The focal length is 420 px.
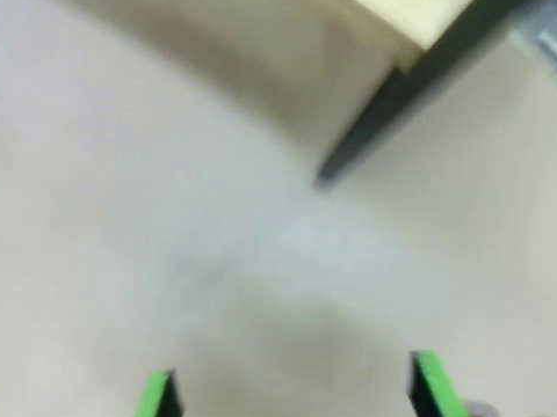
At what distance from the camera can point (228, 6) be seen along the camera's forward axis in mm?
272

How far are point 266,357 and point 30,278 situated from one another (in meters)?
0.16

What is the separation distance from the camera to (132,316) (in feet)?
0.79

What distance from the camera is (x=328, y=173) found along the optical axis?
0.26 metres

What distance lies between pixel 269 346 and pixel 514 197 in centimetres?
20.4

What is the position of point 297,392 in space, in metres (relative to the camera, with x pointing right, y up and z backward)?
(0.012, -0.114, -0.242)

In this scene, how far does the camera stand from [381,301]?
10.00 inches

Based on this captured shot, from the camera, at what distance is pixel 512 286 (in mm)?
264

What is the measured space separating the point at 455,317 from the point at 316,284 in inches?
3.93

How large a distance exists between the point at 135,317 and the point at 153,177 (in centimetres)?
8.7

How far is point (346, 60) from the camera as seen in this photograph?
27.4 cm

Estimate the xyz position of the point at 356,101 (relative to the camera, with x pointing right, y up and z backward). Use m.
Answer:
(0.052, 0.072, -0.270)

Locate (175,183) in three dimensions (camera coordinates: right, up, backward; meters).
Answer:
(-0.063, 0.016, -0.252)

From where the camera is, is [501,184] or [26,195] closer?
[26,195]

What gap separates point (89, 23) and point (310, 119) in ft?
0.57

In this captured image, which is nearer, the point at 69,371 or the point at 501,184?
the point at 69,371

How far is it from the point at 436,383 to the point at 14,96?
12.03 inches

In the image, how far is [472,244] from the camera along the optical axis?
0.868 ft

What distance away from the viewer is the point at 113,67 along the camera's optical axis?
0.26 meters

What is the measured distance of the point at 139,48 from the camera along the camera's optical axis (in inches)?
10.32
